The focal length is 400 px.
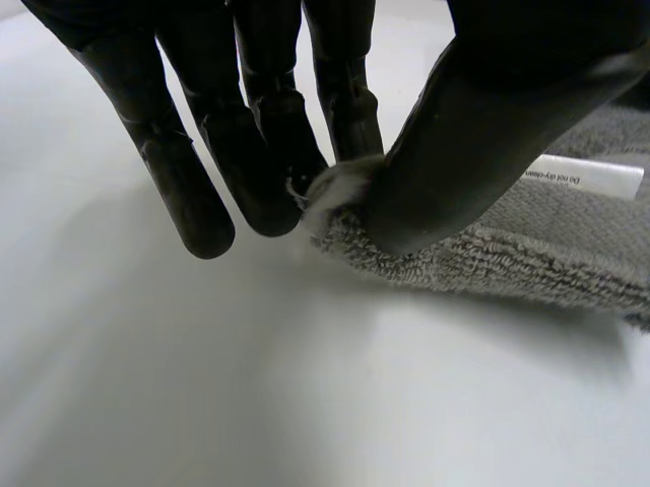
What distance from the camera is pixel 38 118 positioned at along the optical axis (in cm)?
19.8

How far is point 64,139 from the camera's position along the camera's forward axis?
0.615 feet

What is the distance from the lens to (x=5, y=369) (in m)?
0.122

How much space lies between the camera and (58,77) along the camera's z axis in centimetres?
23.0

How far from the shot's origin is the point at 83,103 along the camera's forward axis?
0.211 meters
